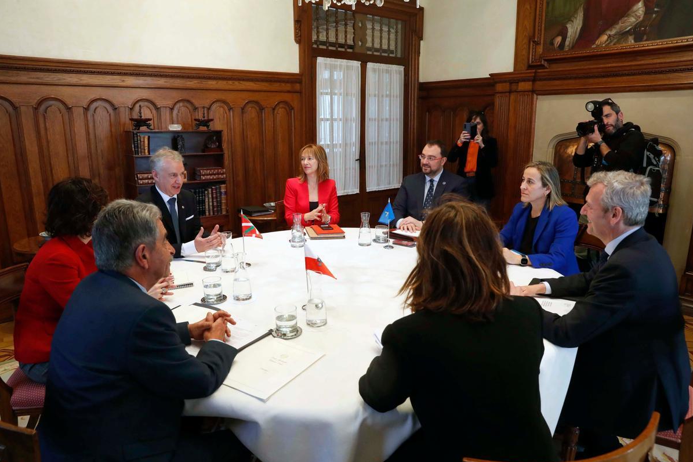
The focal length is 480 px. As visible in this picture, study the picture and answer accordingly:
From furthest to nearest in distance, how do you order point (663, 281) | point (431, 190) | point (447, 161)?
point (447, 161) > point (431, 190) > point (663, 281)

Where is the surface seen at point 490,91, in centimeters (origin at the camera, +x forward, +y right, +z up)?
(631, 188, 182)

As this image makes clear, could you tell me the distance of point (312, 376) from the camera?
166 cm

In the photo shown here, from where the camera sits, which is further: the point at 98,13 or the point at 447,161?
the point at 447,161

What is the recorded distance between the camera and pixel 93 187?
2345 millimetres

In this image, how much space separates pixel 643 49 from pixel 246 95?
417cm

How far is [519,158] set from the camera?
5.93m

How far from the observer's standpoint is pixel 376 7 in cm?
652

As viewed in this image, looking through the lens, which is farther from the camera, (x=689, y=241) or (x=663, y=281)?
(x=689, y=241)

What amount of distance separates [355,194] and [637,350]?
5.25 m

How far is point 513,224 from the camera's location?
135 inches

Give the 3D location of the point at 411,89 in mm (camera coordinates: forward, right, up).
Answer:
(7182, 967, 2111)

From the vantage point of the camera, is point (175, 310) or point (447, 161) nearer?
point (175, 310)

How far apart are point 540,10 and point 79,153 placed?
518 cm

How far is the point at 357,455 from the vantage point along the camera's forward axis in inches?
60.6

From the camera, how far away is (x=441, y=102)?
702 cm

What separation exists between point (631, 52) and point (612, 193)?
363 centimetres

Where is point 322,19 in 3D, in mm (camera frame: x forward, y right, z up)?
(6179, -305, 2708)

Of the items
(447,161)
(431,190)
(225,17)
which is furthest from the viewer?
(447,161)

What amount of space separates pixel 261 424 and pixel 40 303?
1292 millimetres

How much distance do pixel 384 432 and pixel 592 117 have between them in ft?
14.9

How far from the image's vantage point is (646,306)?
1.83m

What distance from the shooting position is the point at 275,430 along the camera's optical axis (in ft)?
4.95
